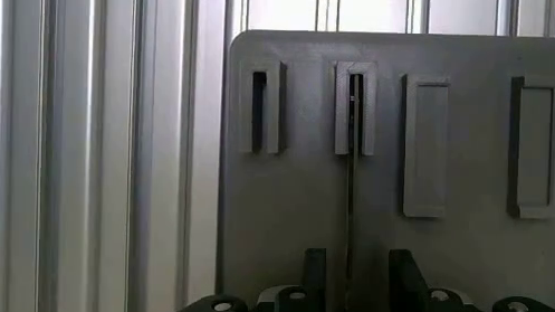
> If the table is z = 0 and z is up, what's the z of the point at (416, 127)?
Around 17 millimetres.
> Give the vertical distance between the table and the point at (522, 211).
Around 17 millimetres.
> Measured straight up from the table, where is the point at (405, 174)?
Around 17 millimetres.
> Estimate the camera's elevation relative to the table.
Around 194 millimetres.
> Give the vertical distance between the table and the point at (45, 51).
Around 0 millimetres.
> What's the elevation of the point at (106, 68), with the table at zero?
Around 0 millimetres.
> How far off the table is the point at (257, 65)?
Around 29 millimetres.
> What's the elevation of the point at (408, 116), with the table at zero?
Around 18 millimetres.
